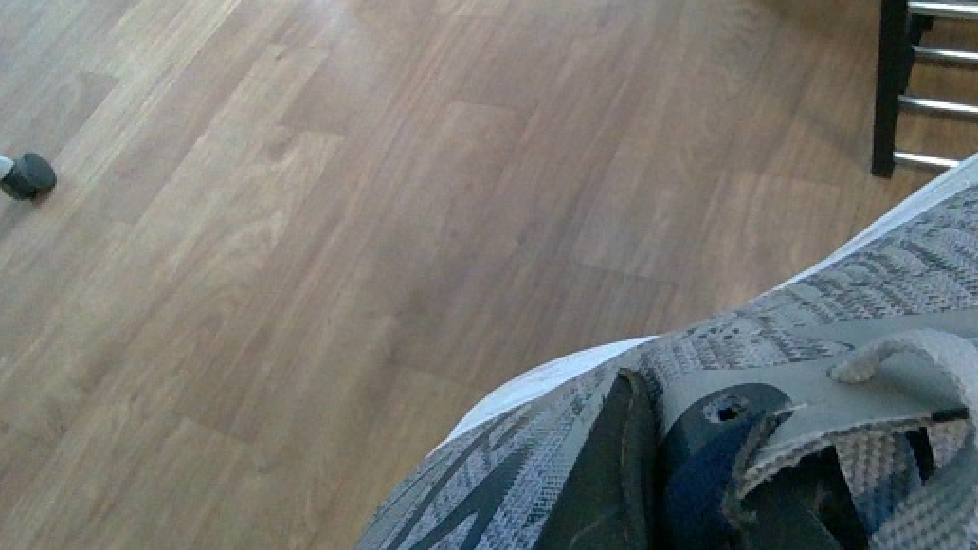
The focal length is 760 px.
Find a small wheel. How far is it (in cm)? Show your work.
Pixel: (33, 175)
Edge pixels: (12, 195), (46, 162)
Size in the image = sqrt((46 - 12)^2 + (195 - 162)^2) = 47 px
Actual size: about 5.6 cm
Depth = focal length * actual size / size in the image = 760 * 5.6 / 47 = 90.6 cm
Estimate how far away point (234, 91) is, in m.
0.99
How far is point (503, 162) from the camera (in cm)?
78.6
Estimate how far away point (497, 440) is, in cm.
12.6
